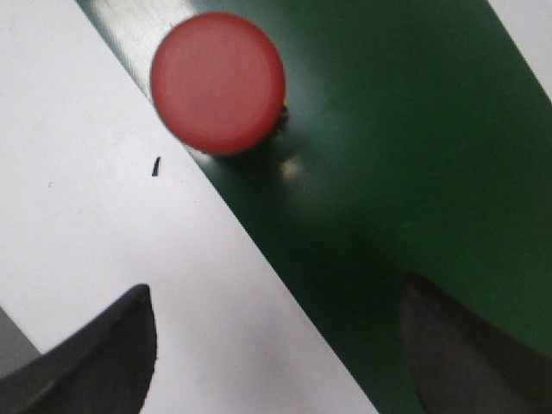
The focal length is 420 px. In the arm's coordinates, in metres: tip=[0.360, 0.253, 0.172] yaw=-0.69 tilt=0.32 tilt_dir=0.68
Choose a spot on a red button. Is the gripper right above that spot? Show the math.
Red button: at (219, 82)
Going straight down, the gripper lands at: (270, 257)
Offset right in the image ≈ -0.014 m
Offset up in the image ≈ 0.057 m
Image right, in the arm's axes = (cos(yaw), sin(yaw)) = (cos(-0.69), sin(-0.69)) = (0.771, -0.637)
Image up, in the arm's axes = (-sin(yaw), cos(yaw)) = (0.637, 0.771)
Move = offset right · image right + offset up · image up = -0.014 · (0.771, -0.637) + 0.057 · (0.637, 0.771) = (0.026, 0.053) m
Goal = tip + move = (0.360, 0.253) + (0.026, 0.053) = (0.386, 0.306) m
Length of the move = √(0.026² + 0.053²) = 0.059 m
Lined up (within 0.02 m)? 0.059 ≥ 0.02, so no
